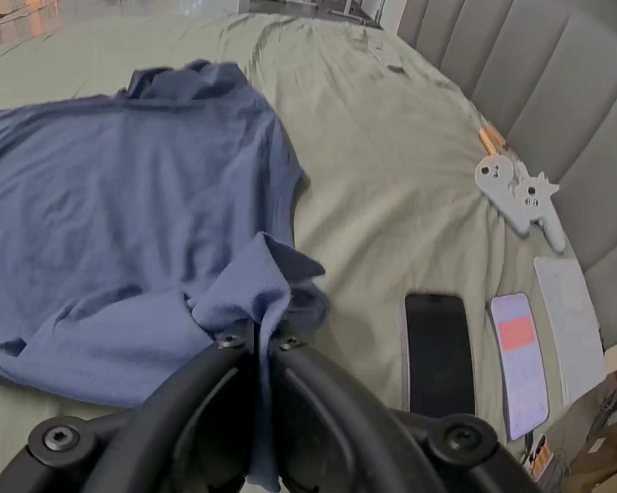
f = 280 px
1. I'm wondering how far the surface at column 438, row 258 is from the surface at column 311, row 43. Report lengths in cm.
60.0 cm
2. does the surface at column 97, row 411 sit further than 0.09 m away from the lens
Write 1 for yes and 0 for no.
1
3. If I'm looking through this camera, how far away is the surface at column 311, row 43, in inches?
23.0 in
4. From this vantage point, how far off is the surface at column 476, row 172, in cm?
40.3 cm
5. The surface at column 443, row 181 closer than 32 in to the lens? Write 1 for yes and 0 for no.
1
